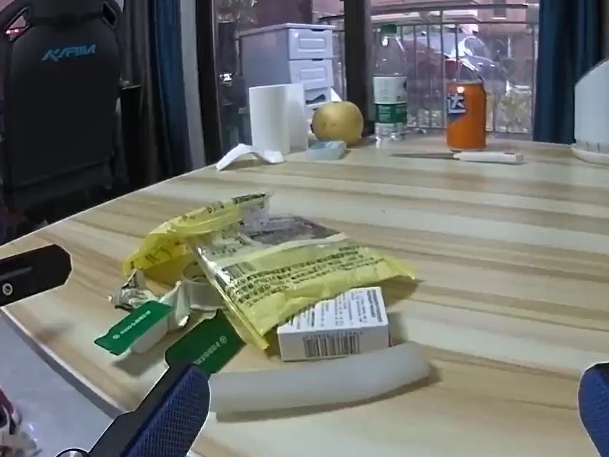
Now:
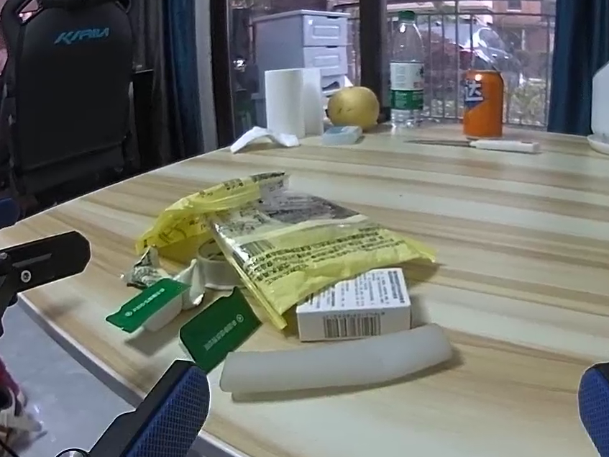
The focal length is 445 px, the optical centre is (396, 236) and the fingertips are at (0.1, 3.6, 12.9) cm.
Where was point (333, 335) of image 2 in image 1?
[313, 354]
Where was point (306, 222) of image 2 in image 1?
[287, 242]
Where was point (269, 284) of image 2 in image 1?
[250, 306]
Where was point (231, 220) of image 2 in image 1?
[213, 243]
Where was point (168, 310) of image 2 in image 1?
[154, 332]
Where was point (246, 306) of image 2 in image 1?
[230, 328]
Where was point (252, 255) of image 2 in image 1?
[233, 277]
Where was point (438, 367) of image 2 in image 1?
[417, 384]
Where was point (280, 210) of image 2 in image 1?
[261, 231]
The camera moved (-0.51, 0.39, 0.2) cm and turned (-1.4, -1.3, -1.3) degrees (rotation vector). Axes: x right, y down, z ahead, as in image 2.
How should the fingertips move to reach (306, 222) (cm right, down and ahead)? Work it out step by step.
In image 1: (287, 242)
Lens distortion: small
Without the rotation = (287, 242) rotated by (1.4, 1.3, 1.3) degrees = (298, 229)
Shift in x = 298 - 306 = -8 px, too small to triangulate
Depth ≈ 25.3 cm
Right of the camera = (x - centre x) · depth / focal length = (306 - 396) · 25.3 / 445 = -5.1 cm
Down from the camera = (y - centre y) · depth / focal length = (222 - 236) · 25.3 / 445 = -0.8 cm
Offset = (right, down, depth) - fingertips = (-5.1, -0.8, 25.3) - (0.1, 3.6, 12.9) = (-5.2, -4.4, 12.4) cm
Between the fingers? no
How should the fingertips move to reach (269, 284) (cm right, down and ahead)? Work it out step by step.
In image 1: (250, 306)
Lens distortion: small
Without the rotation = (250, 306) rotated by (1.4, 1.3, 1.3) degrees = (260, 291)
Shift in x = 260 - 269 = -9 px, too small to triangulate
Depth ≈ 20.4 cm
Right of the camera ≈ -6.0 cm
Down from the camera ≈ 2.3 cm
Offset = (right, down, depth) - fingertips = (-6.0, 2.3, 20.4) - (0.1, 3.6, 12.9) = (-6.1, -1.3, 7.5) cm
Between the fingers? no
